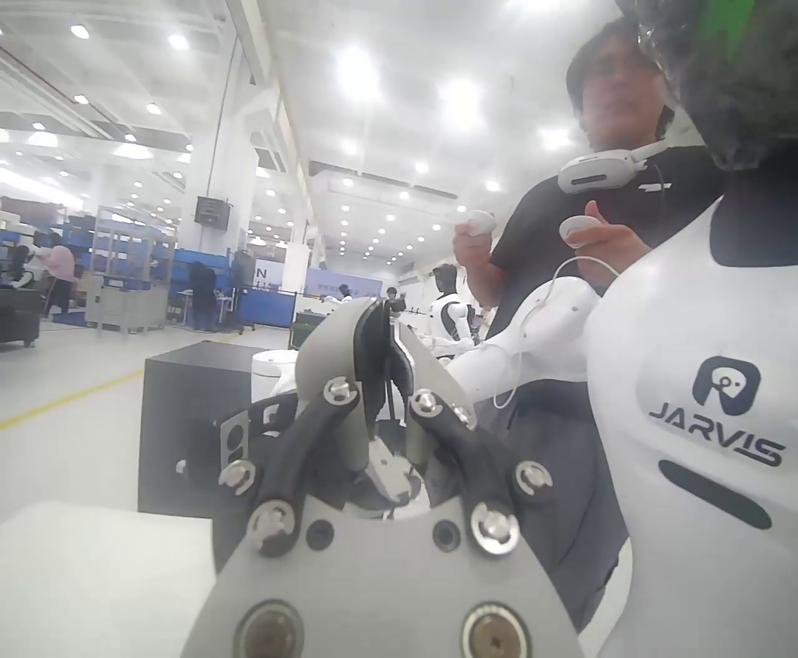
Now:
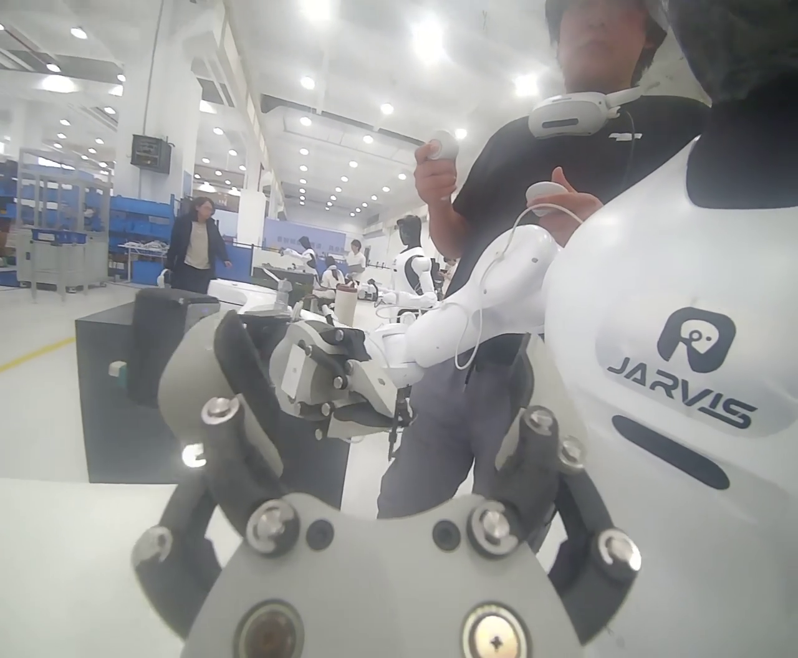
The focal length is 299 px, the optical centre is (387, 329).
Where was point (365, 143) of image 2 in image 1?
[401, 198]
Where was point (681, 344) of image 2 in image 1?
[713, 389]
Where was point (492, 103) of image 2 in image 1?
[522, 157]
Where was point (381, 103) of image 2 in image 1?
[417, 163]
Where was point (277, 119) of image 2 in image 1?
[322, 181]
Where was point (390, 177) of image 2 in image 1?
[425, 228]
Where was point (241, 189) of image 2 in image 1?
[288, 242]
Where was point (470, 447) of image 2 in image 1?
hidden
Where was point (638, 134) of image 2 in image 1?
[667, 184]
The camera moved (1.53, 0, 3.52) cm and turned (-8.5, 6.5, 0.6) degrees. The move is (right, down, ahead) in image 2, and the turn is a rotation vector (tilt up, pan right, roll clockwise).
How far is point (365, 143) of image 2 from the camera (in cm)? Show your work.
Same point in image 1: (401, 198)
Lens distortion: small
With the camera's turn undone = (401, 198) rotated by (8.5, -6.5, -0.6) degrees = (365, 141)
Shift in y = 141 - 143 = -2 px, too small to triangulate
Depth by eye: about 693.5 cm
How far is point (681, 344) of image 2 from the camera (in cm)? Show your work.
Same point in image 1: (713, 389)
Lens distortion: too large to triangulate
Depth by eye: about 15.2 cm
